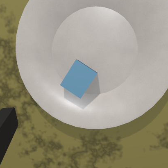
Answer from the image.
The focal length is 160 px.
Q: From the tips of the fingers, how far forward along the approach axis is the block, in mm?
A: 77 mm.
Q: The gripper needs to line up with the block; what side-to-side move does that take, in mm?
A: Left by 17 mm.
